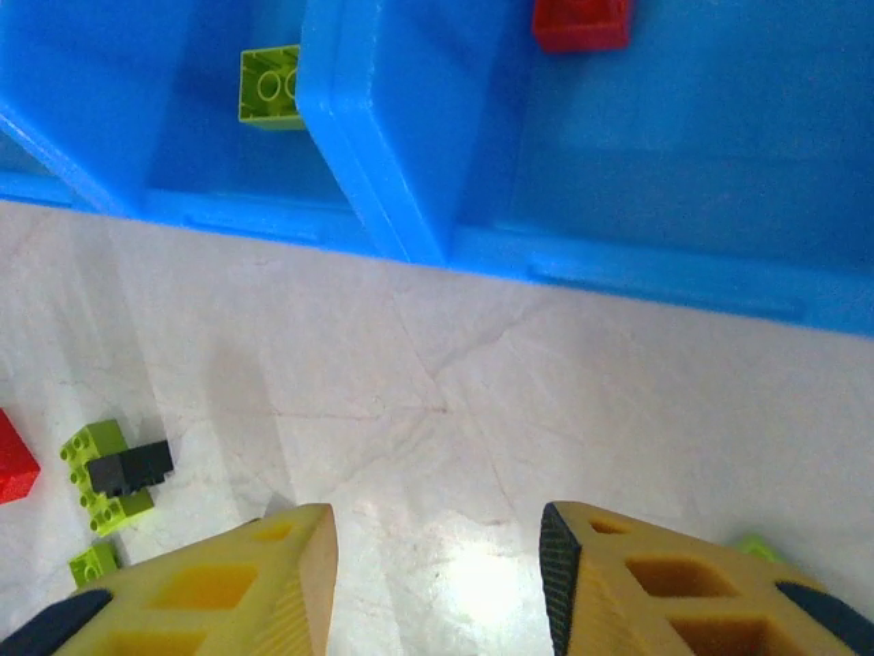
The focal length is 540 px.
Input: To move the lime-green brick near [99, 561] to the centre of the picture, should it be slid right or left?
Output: right
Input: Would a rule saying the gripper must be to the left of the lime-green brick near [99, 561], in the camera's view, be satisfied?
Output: no
